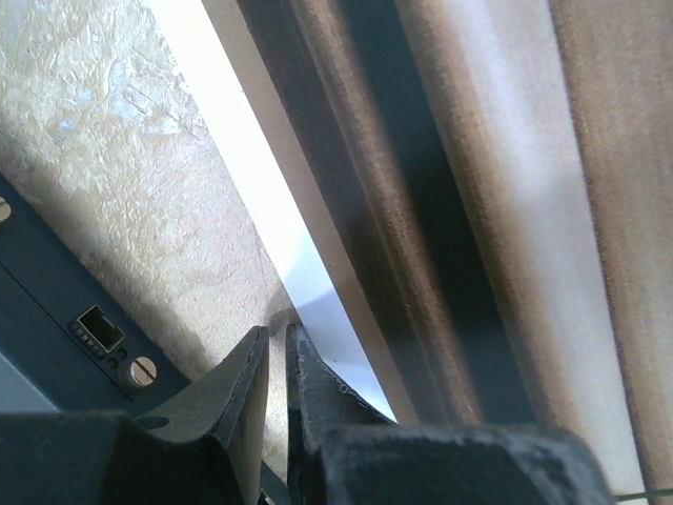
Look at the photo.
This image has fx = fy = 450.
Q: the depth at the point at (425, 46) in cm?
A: Roughly 10.6 cm.
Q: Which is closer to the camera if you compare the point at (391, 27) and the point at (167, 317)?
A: The point at (391, 27).
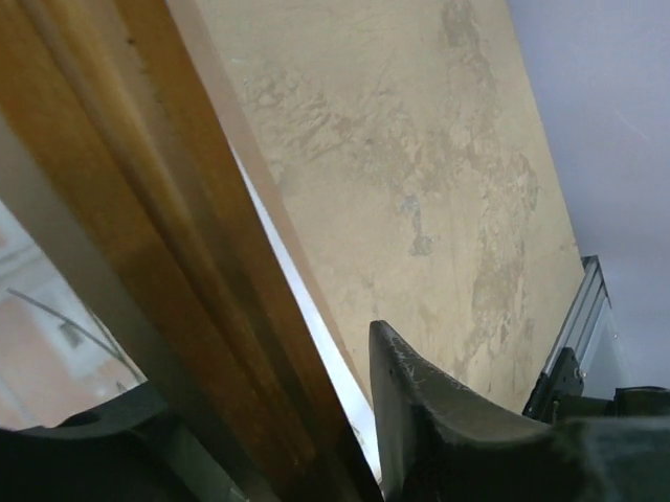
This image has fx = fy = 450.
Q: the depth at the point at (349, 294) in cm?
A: Roughly 32.2 cm.
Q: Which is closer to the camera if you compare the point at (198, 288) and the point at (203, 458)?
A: The point at (198, 288).
